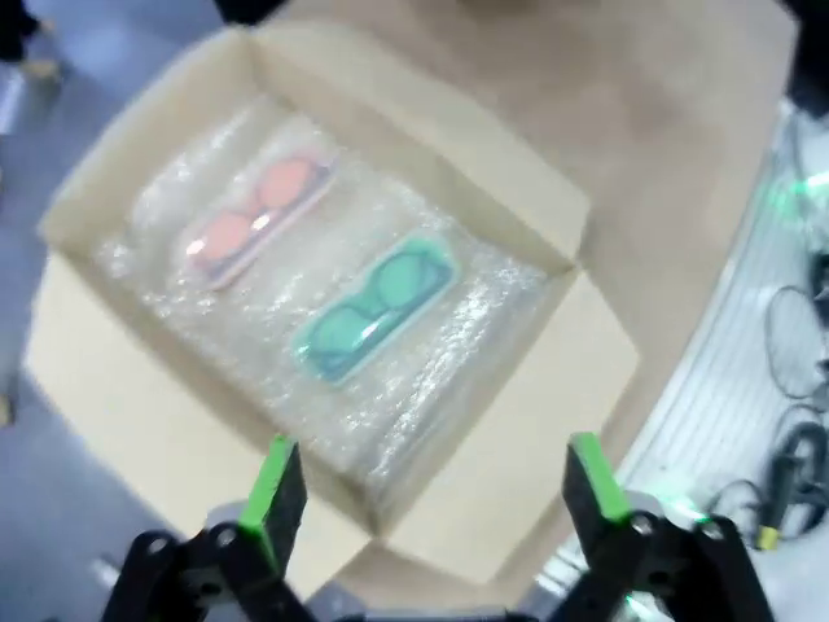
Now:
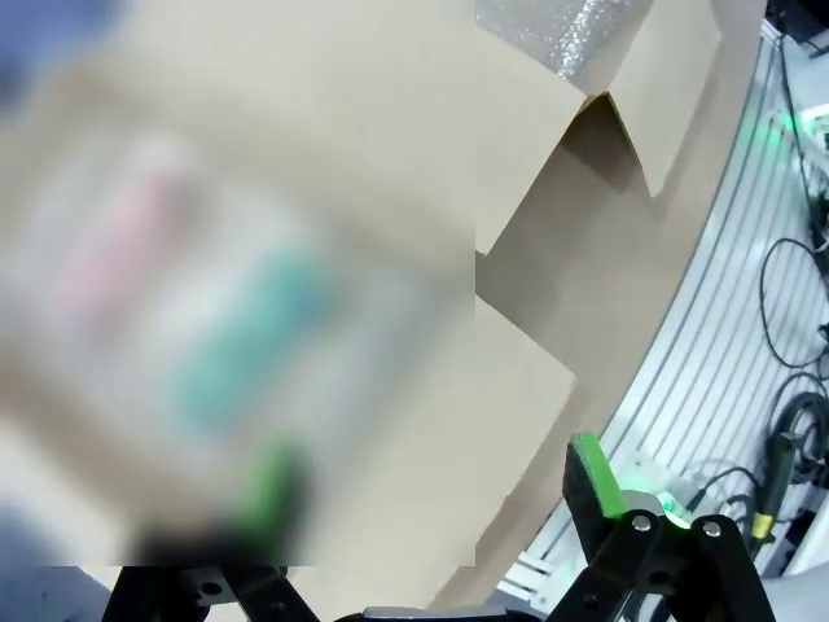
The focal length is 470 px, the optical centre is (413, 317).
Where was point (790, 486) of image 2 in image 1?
[790, 505]
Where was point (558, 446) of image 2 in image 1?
[614, 425]
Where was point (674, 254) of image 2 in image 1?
[703, 280]
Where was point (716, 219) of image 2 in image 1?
[732, 265]
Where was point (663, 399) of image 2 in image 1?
[684, 414]
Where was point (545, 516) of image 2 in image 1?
hidden
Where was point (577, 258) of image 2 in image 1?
[632, 274]
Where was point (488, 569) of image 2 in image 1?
[551, 533]
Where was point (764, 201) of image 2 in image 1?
[772, 253]
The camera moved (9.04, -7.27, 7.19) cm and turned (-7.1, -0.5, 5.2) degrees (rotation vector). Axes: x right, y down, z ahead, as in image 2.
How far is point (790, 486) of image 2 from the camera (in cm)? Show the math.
In image 1: (790, 505)
Lens distortion: too large to triangulate
Depth by eye ≈ 54.5 cm
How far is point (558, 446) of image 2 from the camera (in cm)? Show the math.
In image 1: (614, 425)
Lens distortion: too large to triangulate
Depth by eye ≈ 37.4 cm
